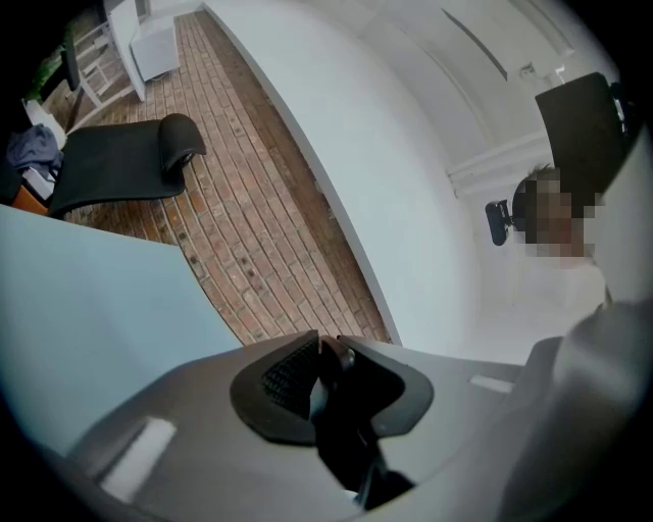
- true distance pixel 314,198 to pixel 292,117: 41 centimeters
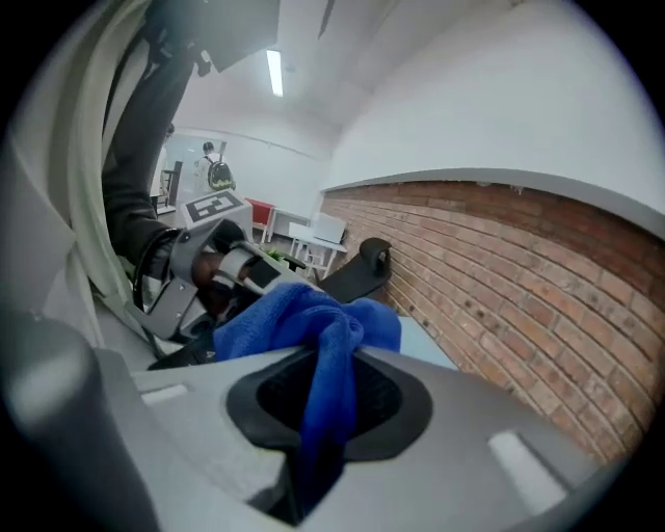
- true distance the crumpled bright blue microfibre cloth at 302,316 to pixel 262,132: 445 centimeters
